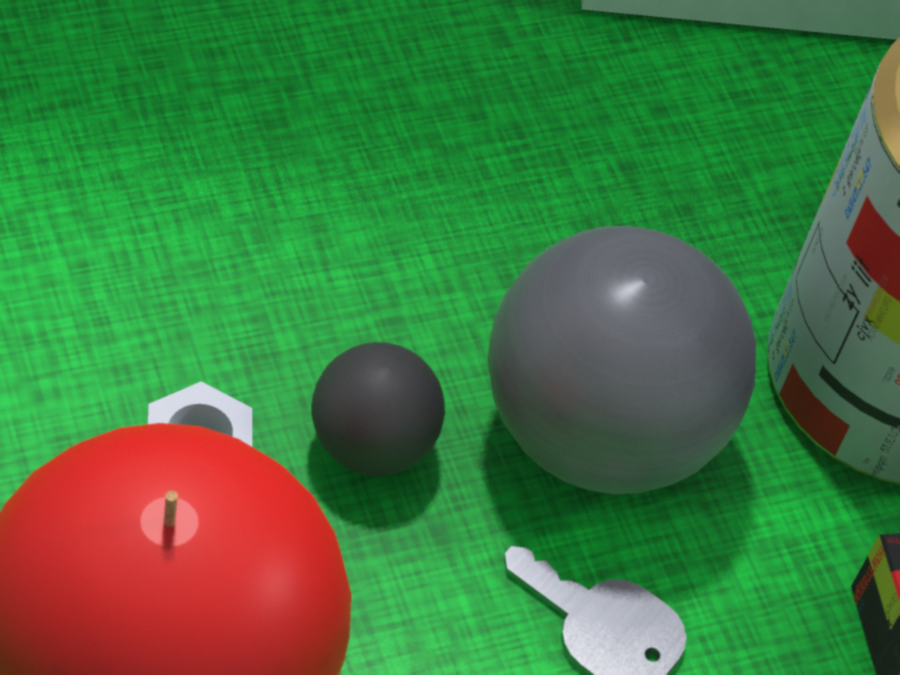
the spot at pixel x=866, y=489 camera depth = 25 inches.
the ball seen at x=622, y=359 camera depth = 22 inches.
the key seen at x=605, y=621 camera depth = 23 inches.
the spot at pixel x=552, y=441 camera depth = 23 inches.
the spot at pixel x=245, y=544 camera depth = 20 inches.
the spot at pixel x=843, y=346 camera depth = 23 inches.
